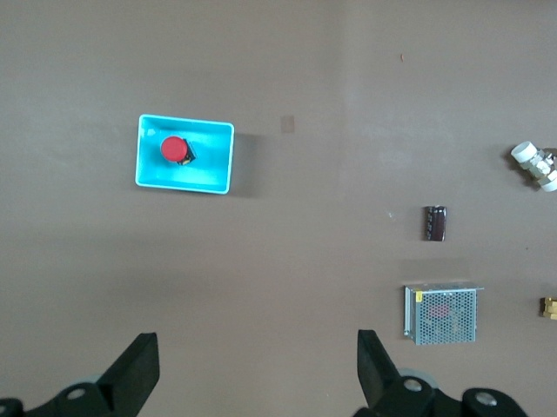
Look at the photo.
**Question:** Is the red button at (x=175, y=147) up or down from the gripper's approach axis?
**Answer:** up

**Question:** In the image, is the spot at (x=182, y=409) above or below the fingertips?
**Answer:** below

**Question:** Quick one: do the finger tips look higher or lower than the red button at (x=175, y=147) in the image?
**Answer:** lower

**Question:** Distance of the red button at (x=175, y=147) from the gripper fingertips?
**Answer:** 402mm

